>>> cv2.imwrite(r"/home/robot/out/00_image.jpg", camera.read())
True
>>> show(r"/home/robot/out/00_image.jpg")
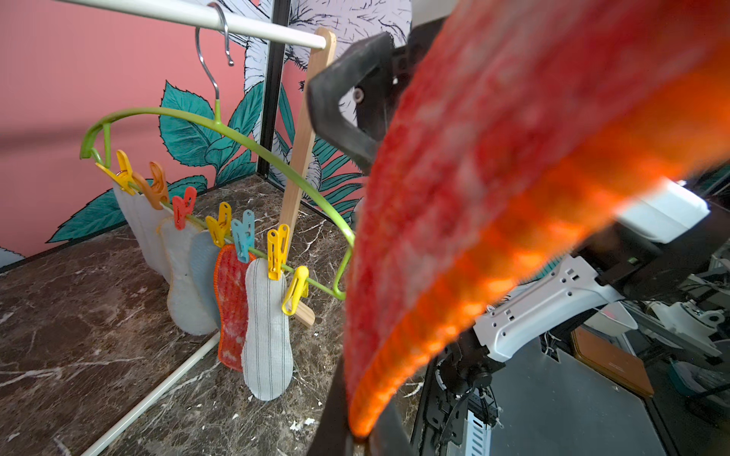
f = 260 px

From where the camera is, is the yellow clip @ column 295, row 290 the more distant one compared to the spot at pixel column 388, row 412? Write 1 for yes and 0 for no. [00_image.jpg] 1
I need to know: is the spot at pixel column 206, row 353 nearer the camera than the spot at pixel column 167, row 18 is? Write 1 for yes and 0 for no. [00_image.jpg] 0
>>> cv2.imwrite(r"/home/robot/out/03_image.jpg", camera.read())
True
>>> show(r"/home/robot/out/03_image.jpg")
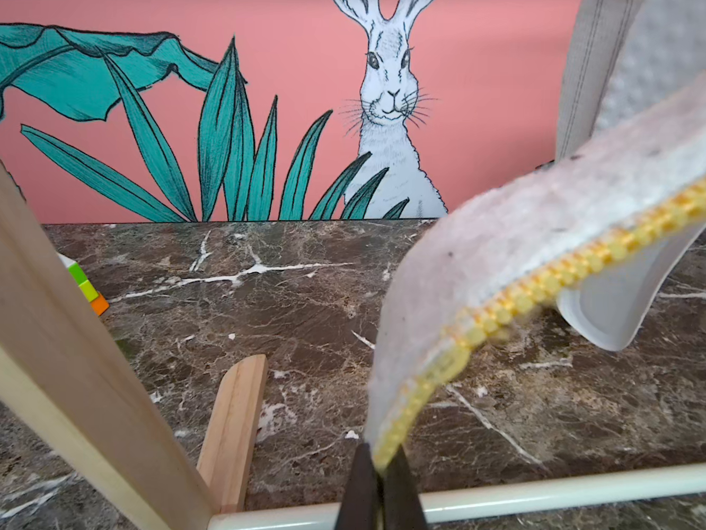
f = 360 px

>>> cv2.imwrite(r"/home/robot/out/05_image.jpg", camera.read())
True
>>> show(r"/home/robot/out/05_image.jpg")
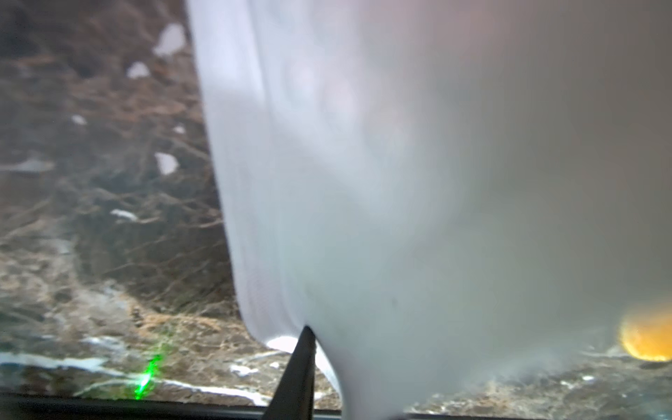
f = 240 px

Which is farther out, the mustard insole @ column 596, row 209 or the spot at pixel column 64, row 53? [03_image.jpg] The spot at pixel column 64, row 53
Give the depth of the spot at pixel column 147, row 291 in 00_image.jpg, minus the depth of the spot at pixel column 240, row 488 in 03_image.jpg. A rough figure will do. 26 centimeters
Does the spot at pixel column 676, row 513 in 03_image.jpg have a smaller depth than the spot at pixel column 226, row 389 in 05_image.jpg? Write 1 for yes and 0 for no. 0
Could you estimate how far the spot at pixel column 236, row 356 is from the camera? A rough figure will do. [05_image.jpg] 11 centimeters
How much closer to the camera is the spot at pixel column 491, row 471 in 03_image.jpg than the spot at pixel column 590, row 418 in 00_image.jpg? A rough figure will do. 36 centimeters
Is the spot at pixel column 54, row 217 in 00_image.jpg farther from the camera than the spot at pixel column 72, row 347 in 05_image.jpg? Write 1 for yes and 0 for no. 1
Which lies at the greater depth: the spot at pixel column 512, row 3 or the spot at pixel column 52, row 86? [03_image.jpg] The spot at pixel column 52, row 86
